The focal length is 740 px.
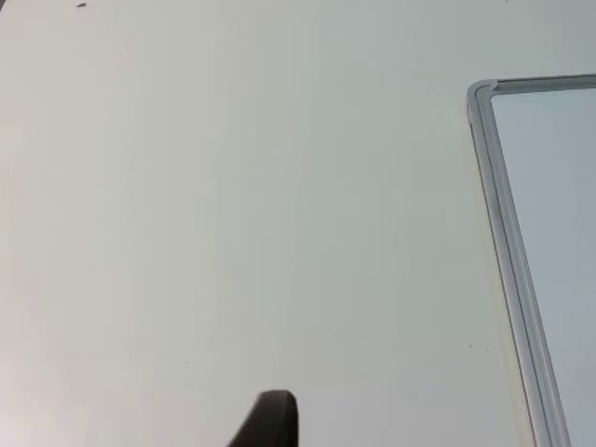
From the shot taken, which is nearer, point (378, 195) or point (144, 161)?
point (378, 195)

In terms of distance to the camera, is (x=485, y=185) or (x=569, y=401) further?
(x=485, y=185)

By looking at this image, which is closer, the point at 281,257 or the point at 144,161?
the point at 281,257

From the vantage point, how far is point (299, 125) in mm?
583

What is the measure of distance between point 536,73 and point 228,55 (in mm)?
261

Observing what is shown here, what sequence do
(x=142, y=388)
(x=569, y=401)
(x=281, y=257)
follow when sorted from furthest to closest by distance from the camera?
(x=281, y=257), (x=142, y=388), (x=569, y=401)

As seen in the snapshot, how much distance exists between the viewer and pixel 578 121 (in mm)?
549

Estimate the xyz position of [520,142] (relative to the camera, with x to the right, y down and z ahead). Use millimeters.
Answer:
(164, -60, 542)

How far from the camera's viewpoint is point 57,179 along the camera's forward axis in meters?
0.57

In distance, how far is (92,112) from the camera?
0.62 meters

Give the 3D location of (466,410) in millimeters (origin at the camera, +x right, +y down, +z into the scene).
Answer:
(94, 104, 409)

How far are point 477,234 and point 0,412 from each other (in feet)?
1.03

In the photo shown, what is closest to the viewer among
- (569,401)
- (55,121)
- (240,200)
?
(569,401)

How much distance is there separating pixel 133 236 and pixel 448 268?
217 mm

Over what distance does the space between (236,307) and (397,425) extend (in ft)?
0.42

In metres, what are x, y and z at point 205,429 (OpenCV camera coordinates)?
(-0.052, 0.115, 0.418)

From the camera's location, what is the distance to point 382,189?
20.81 inches

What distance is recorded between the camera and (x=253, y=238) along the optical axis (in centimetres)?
51.0

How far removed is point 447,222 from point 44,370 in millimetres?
273

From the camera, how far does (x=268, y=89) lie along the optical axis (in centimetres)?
61.7

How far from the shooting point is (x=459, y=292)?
46.2 cm

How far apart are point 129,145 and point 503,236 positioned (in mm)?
293

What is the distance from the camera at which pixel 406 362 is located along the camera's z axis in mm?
433
